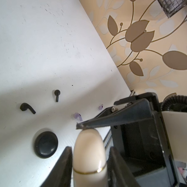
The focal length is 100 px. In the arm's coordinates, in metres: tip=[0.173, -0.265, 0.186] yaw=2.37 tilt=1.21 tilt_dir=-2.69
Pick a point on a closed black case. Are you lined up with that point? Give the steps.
Closed black case: at (46, 144)
Spot straight below the gripper: (28, 163)
Error right in the picture ≈ 0.017 m
Error up in the picture ≈ 0.031 m
Picture right, in the arm's axes = (cos(yaw), sin(yaw)) = (cos(2.37), sin(2.37)) = (-0.717, 0.697)
Picture up, in the arm's axes = (-sin(yaw), cos(yaw)) = (-0.697, -0.717)
Move = error right · picture right + error up · picture up = 0.017 · (-0.717, 0.697) + 0.031 · (-0.697, -0.717) = (-0.034, -0.010) m
New position = tip + move = (0.173, -0.265) + (-0.034, -0.010) = (0.139, -0.275) m
Distance to move = √((-0.034)² + (-0.010)²) = 0.035 m
Lined up (within 0.02 m)? 0.035 ≥ 0.02, so no
